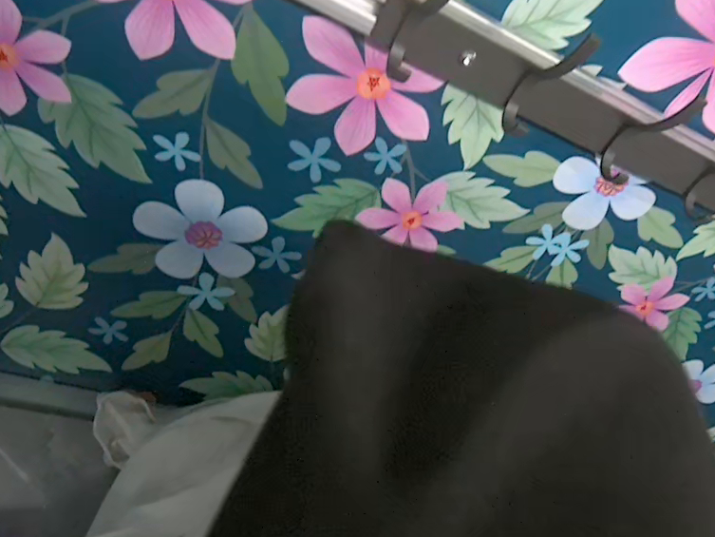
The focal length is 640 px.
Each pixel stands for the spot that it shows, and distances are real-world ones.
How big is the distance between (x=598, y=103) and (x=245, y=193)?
246 millimetres

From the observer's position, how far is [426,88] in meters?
0.40

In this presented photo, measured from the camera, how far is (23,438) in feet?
1.77

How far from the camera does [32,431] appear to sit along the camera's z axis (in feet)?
1.80

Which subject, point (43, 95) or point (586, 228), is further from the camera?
point (586, 228)

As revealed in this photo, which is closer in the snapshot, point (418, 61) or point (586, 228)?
point (418, 61)

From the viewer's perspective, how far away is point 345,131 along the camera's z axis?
0.42 meters

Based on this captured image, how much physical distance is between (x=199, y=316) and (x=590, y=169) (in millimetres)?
329

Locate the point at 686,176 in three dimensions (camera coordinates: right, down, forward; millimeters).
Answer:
(219, -57, 388)

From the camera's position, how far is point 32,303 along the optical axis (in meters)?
0.54

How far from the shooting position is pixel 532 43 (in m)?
0.37

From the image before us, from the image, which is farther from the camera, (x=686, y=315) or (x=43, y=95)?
(x=686, y=315)

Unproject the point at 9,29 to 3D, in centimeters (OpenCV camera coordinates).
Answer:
(-19.1, -12.7, 39.5)

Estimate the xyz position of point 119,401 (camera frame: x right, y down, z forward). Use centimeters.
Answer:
(-18.5, 9.9, 55.8)

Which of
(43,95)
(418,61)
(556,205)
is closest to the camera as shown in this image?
(418,61)

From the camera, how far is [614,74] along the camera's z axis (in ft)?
1.25

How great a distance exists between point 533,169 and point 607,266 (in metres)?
0.12

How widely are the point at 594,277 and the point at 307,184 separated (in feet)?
0.82

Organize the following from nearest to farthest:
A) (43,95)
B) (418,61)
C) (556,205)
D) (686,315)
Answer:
(418,61) < (43,95) < (556,205) < (686,315)

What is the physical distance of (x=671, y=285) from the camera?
1.716ft

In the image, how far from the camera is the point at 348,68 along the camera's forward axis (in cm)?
39.2

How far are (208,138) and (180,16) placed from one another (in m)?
0.08

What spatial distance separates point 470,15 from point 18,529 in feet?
1.47
